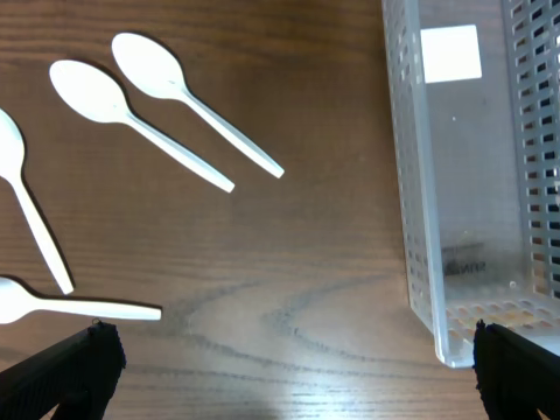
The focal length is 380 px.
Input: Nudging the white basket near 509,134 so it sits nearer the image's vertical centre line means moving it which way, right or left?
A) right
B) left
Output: B)
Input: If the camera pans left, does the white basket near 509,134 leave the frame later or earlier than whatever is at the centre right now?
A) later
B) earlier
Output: B)
